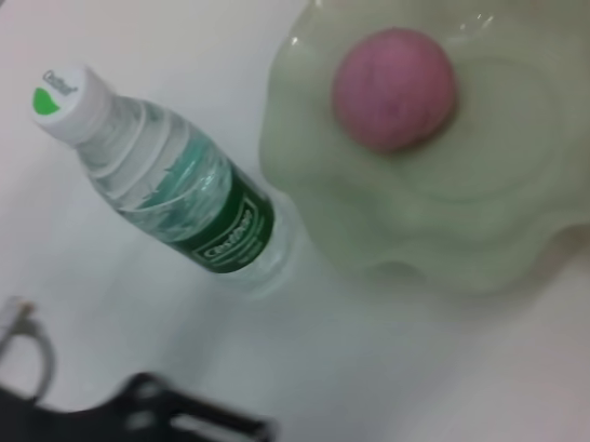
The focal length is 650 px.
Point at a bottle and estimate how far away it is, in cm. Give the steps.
Position in the image: (173, 184)
Endpoints: (124, 219), (197, 128)
Size in pixels = sqrt((197 - 124)**2 + (219 - 128)**2) = 117 px
Real size ~ 5.8 cm
Distance = focal length * real size / size in pixels = 650 * 5.8 / 117 = 32.2 cm
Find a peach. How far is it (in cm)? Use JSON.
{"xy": [393, 88], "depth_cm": 34.4}
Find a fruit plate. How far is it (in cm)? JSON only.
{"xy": [485, 206], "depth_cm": 35.2}
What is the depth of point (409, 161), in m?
0.38
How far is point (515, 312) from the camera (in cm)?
33.1
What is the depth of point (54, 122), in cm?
26.6
